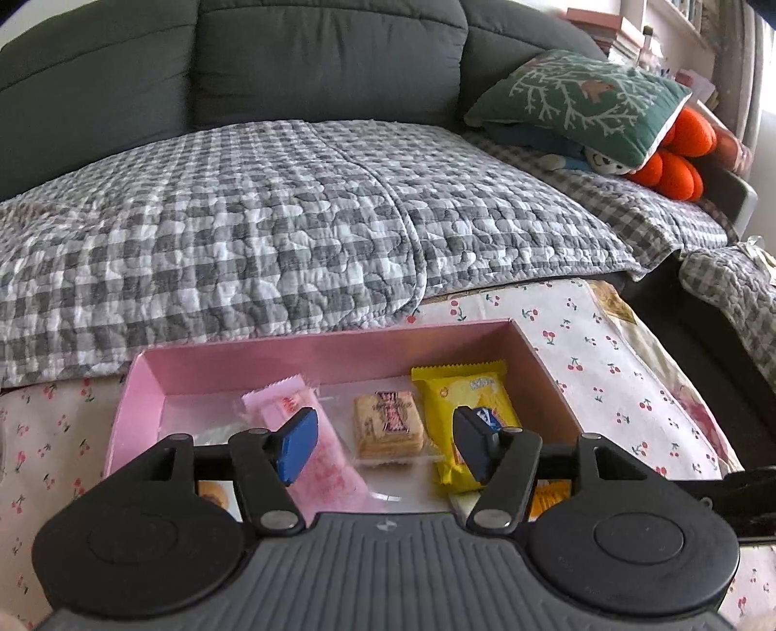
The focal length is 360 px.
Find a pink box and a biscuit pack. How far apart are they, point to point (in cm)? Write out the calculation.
Pink box: at (145, 383), depth ≈ 18.3 cm
Biscuit pack: at (388, 429), depth ≈ 18.3 cm
Gap across the image ≈ 14.9 cm
Depth gap = 18.3 - 18.3 = 0.0 cm
Straight-line distance = √(gap across the image² + depth gap²) = √(14.9² + 0.0²) = 14.9 cm
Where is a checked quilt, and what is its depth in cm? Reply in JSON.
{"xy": [290, 218], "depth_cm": 26.4}
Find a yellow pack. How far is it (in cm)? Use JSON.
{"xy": [448, 391], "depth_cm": 21.3}
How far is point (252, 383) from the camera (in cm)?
21.6
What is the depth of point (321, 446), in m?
0.17
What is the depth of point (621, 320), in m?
0.32
